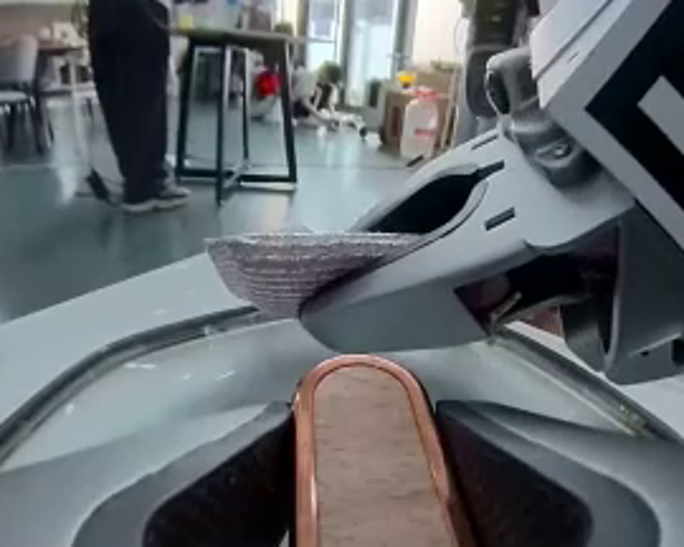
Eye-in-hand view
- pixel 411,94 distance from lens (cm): 282
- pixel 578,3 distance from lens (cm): 8
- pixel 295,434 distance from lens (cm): 9
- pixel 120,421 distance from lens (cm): 16
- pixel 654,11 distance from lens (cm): 5
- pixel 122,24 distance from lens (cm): 106
